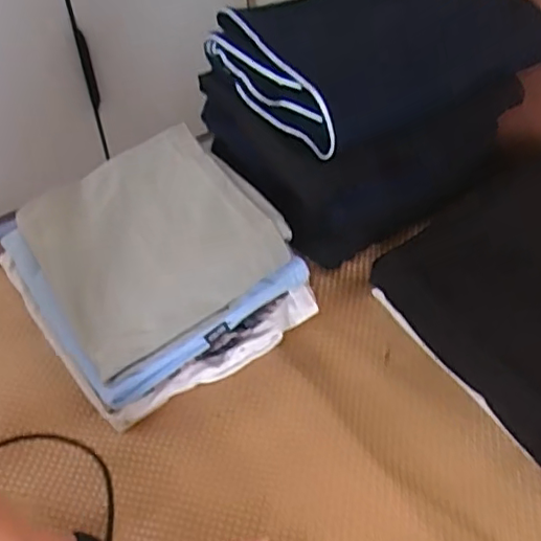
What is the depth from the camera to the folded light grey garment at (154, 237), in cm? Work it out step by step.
Edges: (72, 331), (276, 214)
Actual size parallel to the image plane ≈ 24.3 cm
Size in pixels = √((276 − 72)² + (331 − 214)²) = 235 px
Focal length ≈ 620 px
Depth = focal length × actual size ÷ size in pixels = 620 × 24.3 ÷ 235 = 64.1 cm
